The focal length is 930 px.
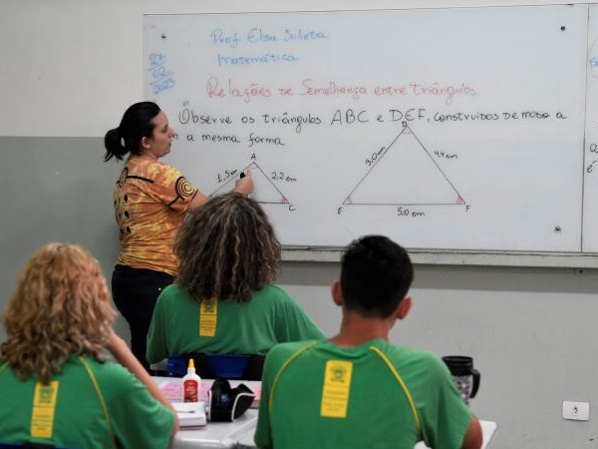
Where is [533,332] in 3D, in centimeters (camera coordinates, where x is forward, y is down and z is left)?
(441, 51, -110)

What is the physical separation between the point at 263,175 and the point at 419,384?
104 inches

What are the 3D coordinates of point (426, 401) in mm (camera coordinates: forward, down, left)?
(2076, 392, -282)

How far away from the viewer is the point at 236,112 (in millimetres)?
4614

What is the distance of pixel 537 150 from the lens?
4298 millimetres

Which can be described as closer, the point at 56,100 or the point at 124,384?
the point at 124,384

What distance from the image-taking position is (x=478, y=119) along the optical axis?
4.35 meters

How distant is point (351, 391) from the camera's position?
2.07 meters

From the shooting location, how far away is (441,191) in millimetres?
4403

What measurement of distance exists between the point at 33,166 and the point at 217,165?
1.03m

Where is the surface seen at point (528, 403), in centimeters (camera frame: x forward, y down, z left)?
(445, 85, -109)

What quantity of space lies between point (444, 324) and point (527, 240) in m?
0.57

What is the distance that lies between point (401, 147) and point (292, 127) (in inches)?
21.3

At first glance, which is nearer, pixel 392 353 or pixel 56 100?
pixel 392 353

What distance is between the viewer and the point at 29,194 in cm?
493

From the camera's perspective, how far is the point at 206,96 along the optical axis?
15.2 ft

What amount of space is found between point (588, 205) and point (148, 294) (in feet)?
6.75

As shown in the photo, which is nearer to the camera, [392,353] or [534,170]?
[392,353]

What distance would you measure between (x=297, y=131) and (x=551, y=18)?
1.28 meters

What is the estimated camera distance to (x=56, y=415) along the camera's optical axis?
86.4 inches

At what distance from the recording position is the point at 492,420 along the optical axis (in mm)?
4476
